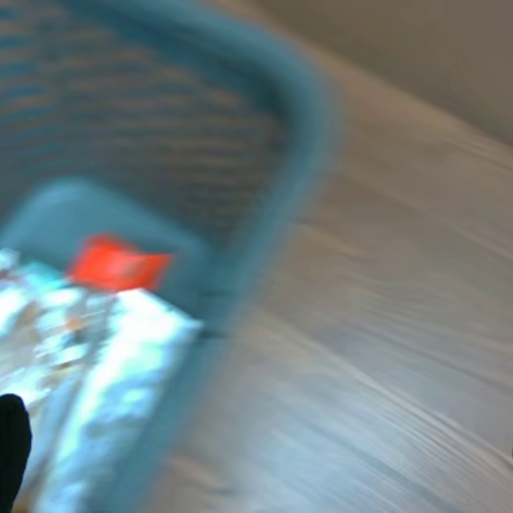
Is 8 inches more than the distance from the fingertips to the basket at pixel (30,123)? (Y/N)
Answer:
N
